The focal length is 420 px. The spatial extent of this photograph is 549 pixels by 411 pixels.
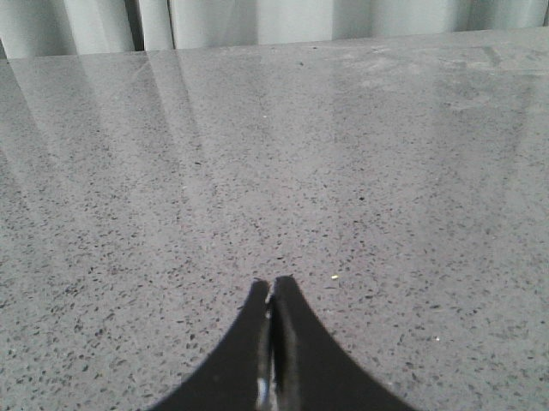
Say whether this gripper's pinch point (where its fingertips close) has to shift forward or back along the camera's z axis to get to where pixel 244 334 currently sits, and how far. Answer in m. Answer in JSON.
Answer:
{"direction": "back", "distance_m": 0.033}

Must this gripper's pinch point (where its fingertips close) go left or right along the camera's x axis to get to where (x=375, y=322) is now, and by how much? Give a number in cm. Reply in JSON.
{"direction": "right", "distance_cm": 4.2}

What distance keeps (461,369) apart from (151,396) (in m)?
0.118

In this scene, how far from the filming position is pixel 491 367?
162mm

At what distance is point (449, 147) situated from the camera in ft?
1.024

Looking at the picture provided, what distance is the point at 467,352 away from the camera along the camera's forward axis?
0.169 m

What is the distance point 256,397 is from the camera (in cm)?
6.4

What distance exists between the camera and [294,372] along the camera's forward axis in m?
0.071

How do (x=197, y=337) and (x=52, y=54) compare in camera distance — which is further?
(x=52, y=54)

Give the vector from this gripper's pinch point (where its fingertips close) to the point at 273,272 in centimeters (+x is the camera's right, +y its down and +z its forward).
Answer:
(-0.2, 0.7, 9.7)

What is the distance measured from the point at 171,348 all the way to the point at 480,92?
0.363 metres

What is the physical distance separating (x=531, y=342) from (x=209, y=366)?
0.153 meters

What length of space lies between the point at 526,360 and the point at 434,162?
0.158 m

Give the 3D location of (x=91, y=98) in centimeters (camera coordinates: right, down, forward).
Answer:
(-19.5, -10.6, 46.1)

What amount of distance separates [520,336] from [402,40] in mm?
498

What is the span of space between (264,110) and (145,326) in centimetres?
25.7

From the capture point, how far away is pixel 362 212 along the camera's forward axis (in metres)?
0.251

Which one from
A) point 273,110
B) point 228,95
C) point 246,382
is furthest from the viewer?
point 228,95

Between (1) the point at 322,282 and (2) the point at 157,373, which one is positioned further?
(1) the point at 322,282

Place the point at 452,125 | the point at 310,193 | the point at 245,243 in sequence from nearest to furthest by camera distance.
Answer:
the point at 245,243 < the point at 310,193 < the point at 452,125

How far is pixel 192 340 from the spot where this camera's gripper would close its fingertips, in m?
0.081

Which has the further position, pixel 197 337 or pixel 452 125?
pixel 452 125

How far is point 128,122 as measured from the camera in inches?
15.52

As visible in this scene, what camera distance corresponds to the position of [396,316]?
0.186 m

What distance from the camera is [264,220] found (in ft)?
0.824

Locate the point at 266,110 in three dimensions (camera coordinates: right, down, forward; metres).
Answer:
(-0.005, -0.081, 0.401)

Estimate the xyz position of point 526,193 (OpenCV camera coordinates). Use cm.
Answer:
(15.4, -0.1, 25.7)
